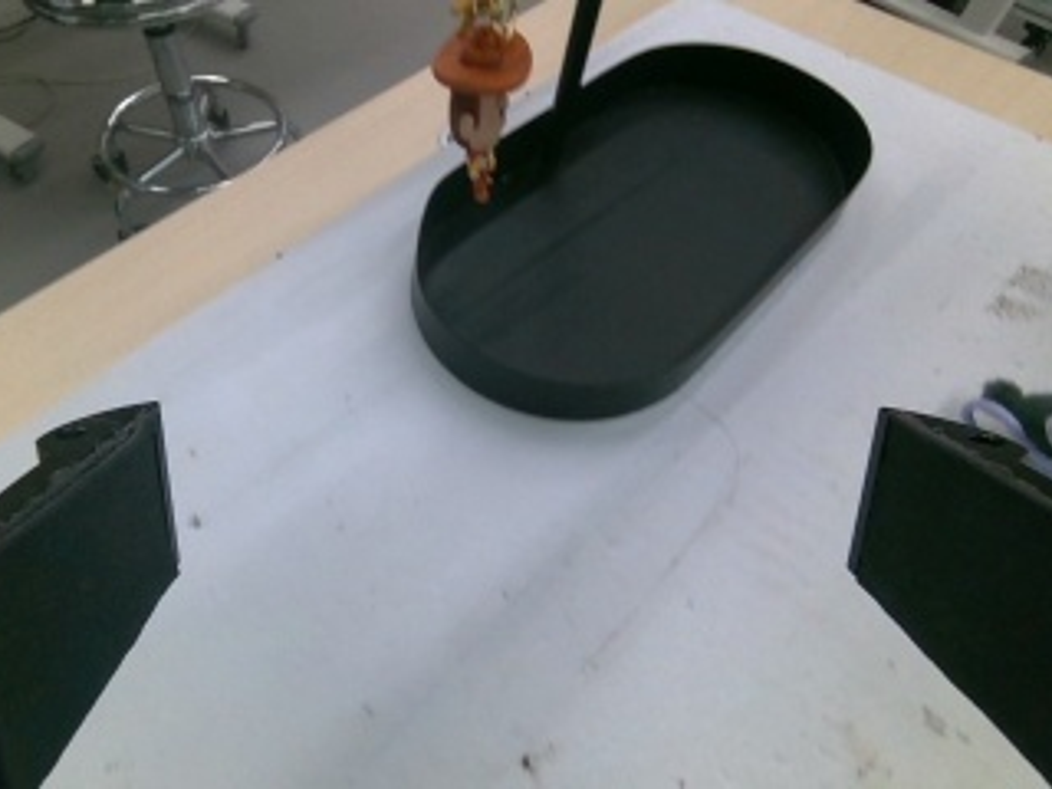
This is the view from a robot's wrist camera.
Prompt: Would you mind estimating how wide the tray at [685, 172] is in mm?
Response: I'd put it at 154 mm.

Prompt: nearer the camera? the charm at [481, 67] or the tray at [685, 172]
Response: The charm.

